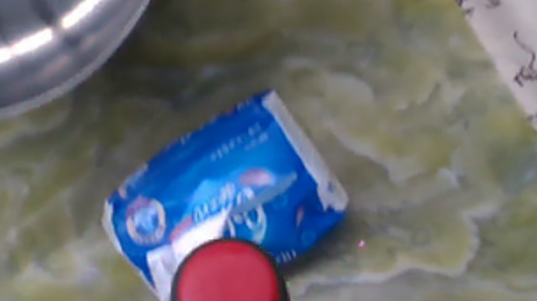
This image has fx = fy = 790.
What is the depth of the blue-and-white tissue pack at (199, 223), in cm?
53.3
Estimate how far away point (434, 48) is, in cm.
51.0
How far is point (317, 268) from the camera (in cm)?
56.5
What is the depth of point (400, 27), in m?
0.509
